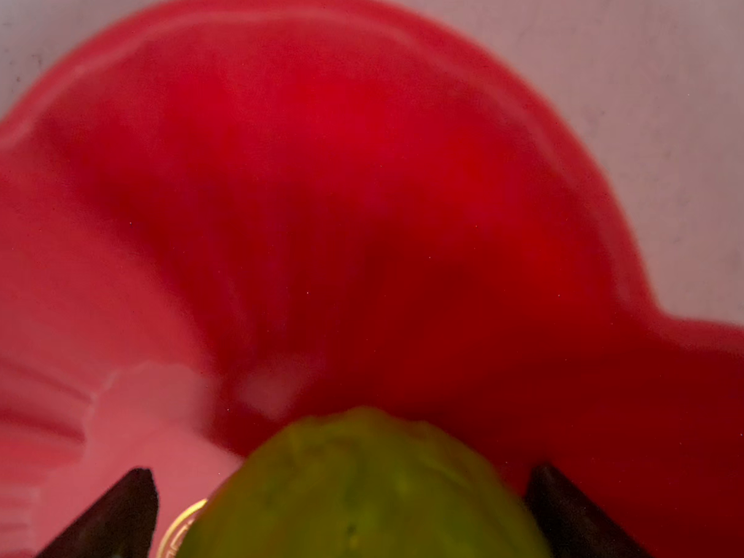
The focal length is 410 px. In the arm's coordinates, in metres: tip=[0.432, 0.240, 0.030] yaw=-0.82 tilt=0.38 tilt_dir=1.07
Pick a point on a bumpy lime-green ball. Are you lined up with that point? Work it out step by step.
Bumpy lime-green ball: pixel (362, 523)
Where the gripper would land: (344, 454)
Gap right in the image ≈ 0.007 m
Gap up in the image ≈ 0.014 m, after correcting for the viewing angle (in raw pixels, the point is below the landing spot)
Image right, in the arm's axes = (cos(yaw), sin(yaw)) = (cos(-0.82), sin(-0.82)) = (0.682, -0.731)
Image up, in the arm's axes = (-sin(yaw), cos(yaw)) = (0.731, 0.682)
Move = gap right × image right + gap up × image up = 0.007 × (0.682, -0.731) + 0.014 × (0.731, 0.682) = (0.015, 0.004) m
Target = tip + move = (0.432, 0.240) + (0.015, 0.004) = (0.447, 0.244) m
Distance to move = √(0.015² + 0.004²) = 0.016 m
Lined up (within 0.02 m)? 0.016 < 0.02, so yes
